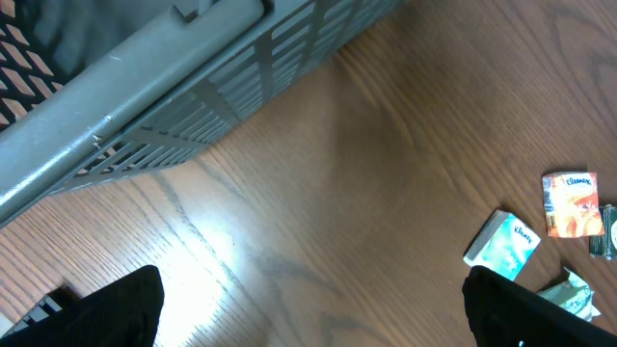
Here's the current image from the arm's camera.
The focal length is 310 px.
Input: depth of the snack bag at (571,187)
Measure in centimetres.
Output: 35.3 centimetres
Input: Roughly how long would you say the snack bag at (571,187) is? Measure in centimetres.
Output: 7.4 centimetres
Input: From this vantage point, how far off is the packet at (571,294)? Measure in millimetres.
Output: 356 millimetres
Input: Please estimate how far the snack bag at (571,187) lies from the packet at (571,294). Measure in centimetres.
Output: 12.3 centimetres
